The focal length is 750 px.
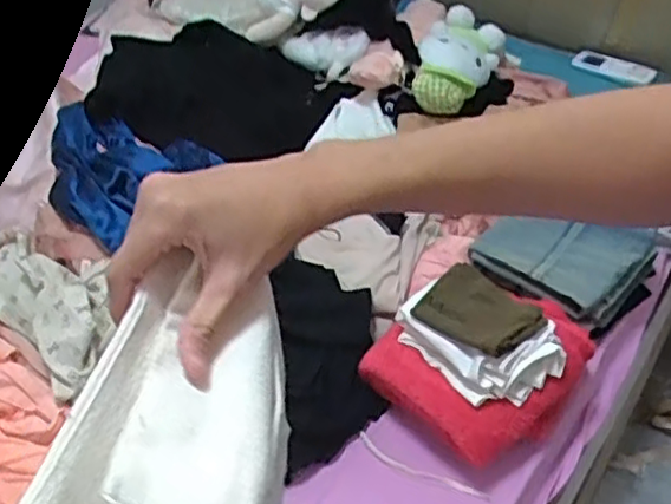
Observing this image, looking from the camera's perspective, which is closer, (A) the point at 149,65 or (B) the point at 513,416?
(B) the point at 513,416

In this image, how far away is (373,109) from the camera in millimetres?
1365

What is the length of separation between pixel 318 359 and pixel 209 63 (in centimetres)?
73.5

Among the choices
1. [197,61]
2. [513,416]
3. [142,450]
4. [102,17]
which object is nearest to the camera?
[142,450]

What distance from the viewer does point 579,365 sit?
1015mm

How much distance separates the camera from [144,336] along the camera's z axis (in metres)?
0.39

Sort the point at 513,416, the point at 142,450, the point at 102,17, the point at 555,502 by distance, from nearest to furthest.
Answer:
the point at 142,450
the point at 513,416
the point at 555,502
the point at 102,17

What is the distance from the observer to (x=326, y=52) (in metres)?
1.48

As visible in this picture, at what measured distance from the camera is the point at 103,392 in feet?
1.19

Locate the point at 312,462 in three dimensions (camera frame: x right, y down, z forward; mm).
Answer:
(-32, 288, 1036)

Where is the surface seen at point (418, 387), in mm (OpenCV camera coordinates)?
(108, 176, 982)

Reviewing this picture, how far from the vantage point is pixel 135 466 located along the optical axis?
1.097 feet

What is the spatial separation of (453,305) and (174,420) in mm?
686

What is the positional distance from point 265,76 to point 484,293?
716 mm

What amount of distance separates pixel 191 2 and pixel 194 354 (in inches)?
51.51

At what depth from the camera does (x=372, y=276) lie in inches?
45.28

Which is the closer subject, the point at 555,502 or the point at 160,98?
the point at 555,502

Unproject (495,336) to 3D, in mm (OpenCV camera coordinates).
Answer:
(198, 105, 935)

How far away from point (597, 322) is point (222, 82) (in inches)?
33.45

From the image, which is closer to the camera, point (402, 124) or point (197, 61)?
point (402, 124)

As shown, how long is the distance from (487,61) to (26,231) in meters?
0.87

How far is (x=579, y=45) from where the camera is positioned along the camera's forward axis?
1518 mm

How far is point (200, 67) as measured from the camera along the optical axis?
1505 mm
